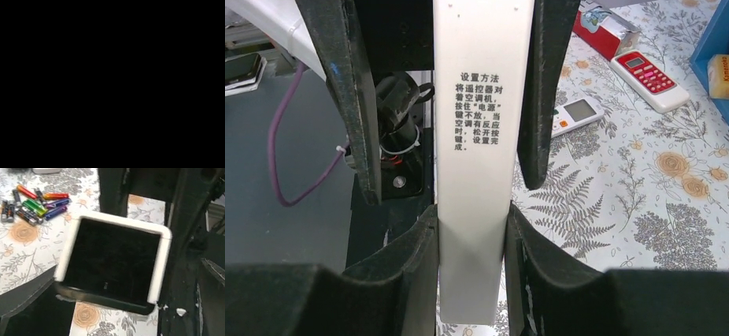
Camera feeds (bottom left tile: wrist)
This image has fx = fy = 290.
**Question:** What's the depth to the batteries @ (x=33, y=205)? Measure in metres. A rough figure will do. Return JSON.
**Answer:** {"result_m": 0.51}

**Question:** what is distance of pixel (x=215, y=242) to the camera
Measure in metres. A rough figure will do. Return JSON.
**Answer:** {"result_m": 0.54}

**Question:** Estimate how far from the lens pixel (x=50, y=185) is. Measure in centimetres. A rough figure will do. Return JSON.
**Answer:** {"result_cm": 55}

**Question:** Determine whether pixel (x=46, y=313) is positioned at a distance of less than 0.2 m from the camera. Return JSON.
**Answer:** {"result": true}

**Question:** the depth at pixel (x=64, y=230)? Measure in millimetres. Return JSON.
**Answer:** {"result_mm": 501}

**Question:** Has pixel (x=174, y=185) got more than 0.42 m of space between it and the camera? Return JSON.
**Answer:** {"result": false}

